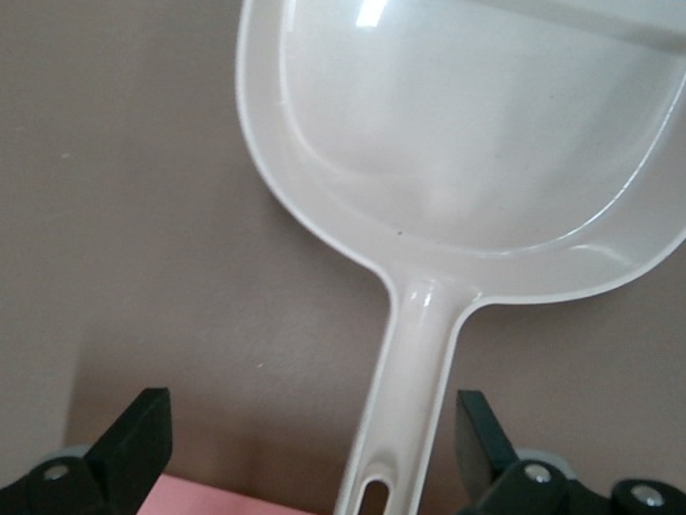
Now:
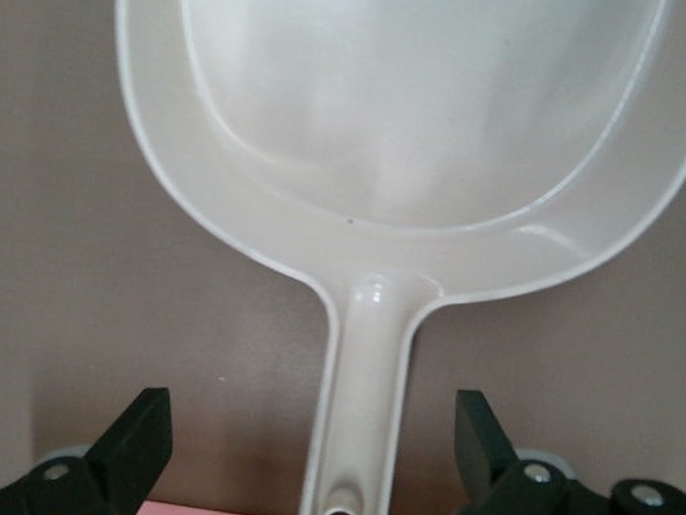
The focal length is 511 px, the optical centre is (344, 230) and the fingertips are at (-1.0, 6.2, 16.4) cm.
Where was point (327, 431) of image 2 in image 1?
[375, 408]
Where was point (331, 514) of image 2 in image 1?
[369, 482]
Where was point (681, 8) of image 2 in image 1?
out of view
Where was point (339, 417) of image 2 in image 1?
[384, 399]
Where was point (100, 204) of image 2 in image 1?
[177, 189]
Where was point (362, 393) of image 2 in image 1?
[406, 380]
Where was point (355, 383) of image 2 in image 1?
[404, 366]
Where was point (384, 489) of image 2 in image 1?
[422, 461]
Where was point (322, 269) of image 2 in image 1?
[386, 263]
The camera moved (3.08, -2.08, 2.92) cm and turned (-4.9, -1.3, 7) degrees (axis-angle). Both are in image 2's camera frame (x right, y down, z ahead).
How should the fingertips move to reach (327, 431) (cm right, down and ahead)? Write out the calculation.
Same point in image 1: (375, 408)
Lens distortion: small
Corrected for the turn = (375, 408) rotated by (4.9, 1.3, -7) degrees = (404, 355)
Shift in x = 404 - 327 = 77 px
Pixels from centre = 404 - 344 = 60 px
Depth = (focal length * move right - pixels from centre * move ahead) / shift = (511 * 3.08 - 60 * 2.92) / 77 = (1573.88 - 175.2) / 77 = 1398.68 / 77 = 18.2 cm
Right of the camera = (x - centre x) * depth / focal length = (327 - 344) * 18.2 / 511 = -0.6 cm
Down from the camera = (y - centre y) * depth / focal length = (431 - 230) * 18.2 / 511 = 7.2 cm
Offset = (right, down, depth) - fingertips = (-0.6, 7.2, 18.2) - (-1.0, 6.2, 16.4) = (0.4, 1.0, 1.8) cm
Is that point where the fingertips would close? no
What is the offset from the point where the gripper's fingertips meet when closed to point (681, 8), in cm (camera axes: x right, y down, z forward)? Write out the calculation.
Same point in image 1: out of view, so can't triangulate
Depth by eye ≈ 20.4 cm
Right of the camera ≈ 13.6 cm
Down from the camera ≈ -9.0 cm
Offset = (right, down, depth) - fingertips = (13.6, -9.0, 20.4) - (-1.0, 6.2, 16.4) = (14.6, -15.2, 4.0) cm
Is that point where the fingertips would close? no
